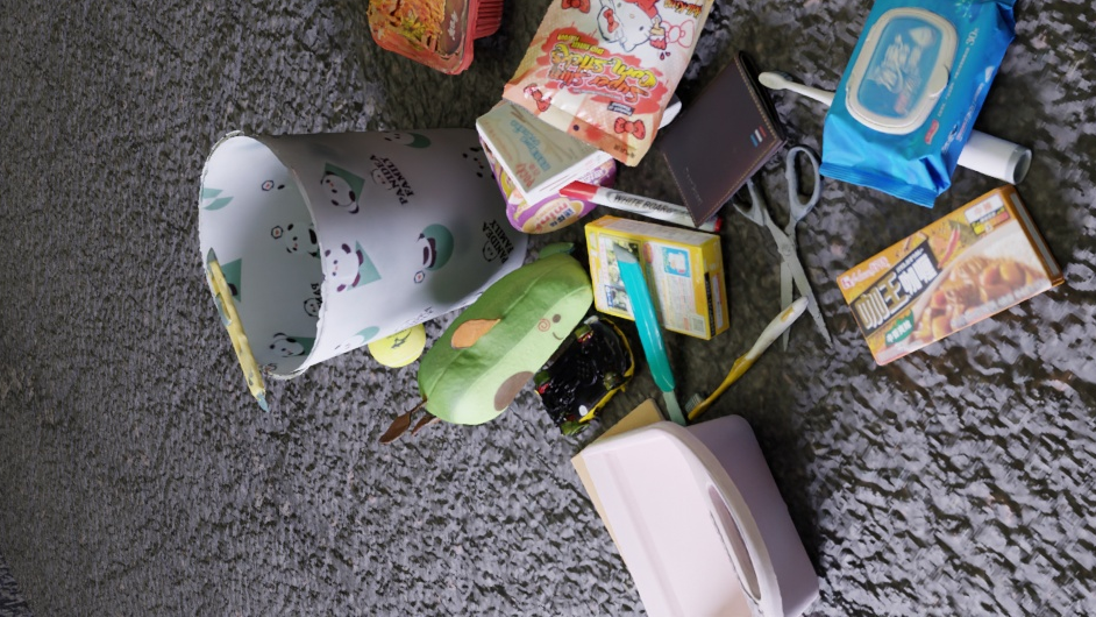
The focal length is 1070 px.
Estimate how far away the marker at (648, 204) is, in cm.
92.1
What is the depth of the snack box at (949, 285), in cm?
76.3
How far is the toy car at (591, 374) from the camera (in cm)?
102.9
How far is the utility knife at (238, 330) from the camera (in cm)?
100.0
